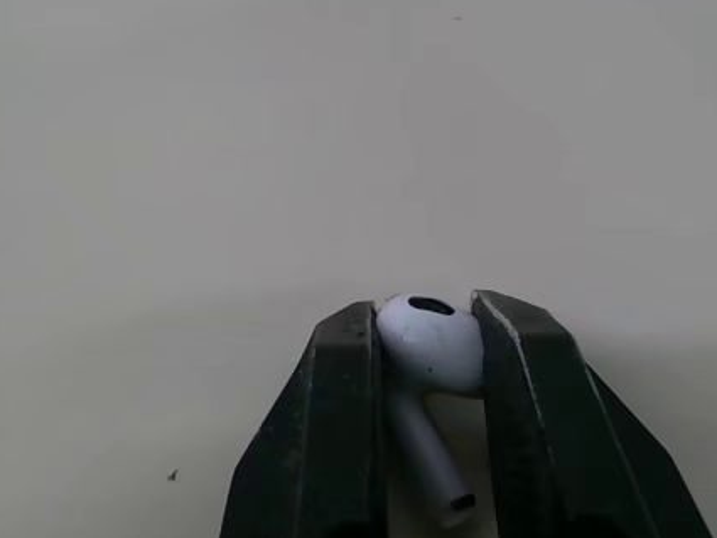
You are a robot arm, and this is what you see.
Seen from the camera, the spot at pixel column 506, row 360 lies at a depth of 8 centimetres.
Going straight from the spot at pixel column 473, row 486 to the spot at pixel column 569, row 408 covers 3 centimetres.
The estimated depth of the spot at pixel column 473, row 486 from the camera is 9 centimetres.
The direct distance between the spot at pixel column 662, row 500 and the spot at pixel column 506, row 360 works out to 2 centimetres.
